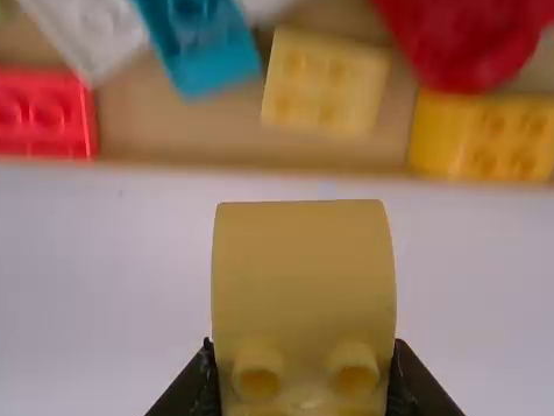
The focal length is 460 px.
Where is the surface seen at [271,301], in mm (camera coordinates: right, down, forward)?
(-1, 17, 83)

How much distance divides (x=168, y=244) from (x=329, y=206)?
0.461 feet

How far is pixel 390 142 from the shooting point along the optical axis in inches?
7.79

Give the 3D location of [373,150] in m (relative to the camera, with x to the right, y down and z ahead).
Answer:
(0.042, -0.025, 0.199)

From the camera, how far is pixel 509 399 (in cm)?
26.8

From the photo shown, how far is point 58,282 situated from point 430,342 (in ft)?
0.646

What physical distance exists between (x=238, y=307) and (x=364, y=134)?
0.114 m

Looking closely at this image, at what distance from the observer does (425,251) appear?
0.737 feet

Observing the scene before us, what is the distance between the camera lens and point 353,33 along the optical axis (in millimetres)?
179

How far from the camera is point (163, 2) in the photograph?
0.155m

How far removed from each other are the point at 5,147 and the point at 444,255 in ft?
0.674

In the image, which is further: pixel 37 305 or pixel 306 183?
pixel 37 305

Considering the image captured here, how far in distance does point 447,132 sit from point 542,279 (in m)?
0.114

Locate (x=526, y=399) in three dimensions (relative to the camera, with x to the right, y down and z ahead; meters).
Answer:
(0.151, 0.115, 0.269)

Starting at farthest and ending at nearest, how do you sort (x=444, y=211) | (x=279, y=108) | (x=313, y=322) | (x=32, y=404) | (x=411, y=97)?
(x=32, y=404) → (x=444, y=211) → (x=411, y=97) → (x=279, y=108) → (x=313, y=322)

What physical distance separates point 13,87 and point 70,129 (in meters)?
0.025

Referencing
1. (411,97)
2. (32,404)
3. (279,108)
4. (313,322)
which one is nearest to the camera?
(313,322)

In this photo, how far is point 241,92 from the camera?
0.188 meters

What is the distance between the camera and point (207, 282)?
229 mm

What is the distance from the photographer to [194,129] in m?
0.193

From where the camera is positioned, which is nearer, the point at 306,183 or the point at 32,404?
the point at 306,183

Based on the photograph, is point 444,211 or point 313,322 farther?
point 444,211

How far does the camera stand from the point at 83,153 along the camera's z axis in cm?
19.1
